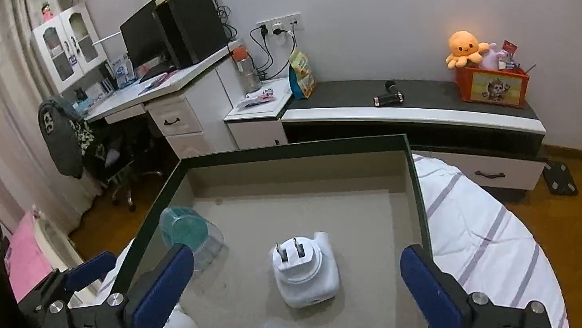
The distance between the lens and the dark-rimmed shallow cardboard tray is 19.0 centimeters.
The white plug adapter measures 4.8 centimeters across.
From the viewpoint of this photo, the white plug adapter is 16.0 centimeters away.
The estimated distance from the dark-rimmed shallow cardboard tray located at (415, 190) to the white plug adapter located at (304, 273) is 11.2 centimeters.
